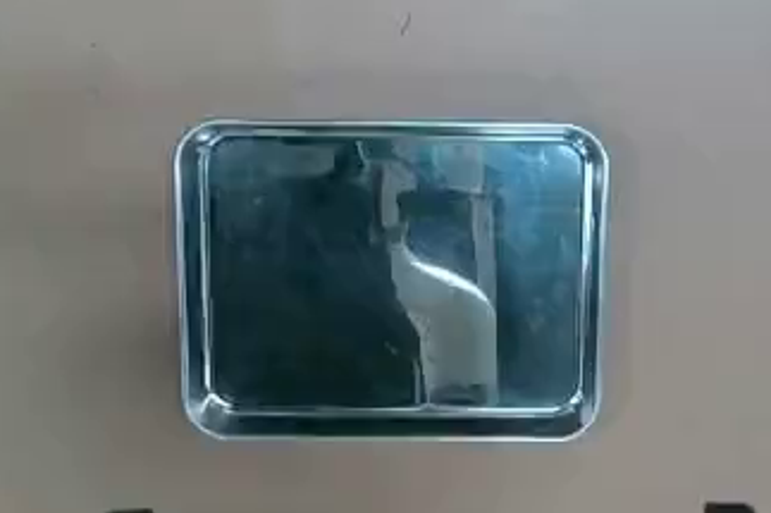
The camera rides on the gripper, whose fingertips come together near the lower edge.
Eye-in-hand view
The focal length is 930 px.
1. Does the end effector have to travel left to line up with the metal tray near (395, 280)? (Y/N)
Y
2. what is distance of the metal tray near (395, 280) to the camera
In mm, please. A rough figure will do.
587
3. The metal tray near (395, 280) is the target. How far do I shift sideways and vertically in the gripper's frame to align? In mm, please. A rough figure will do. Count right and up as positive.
(-53, -54)
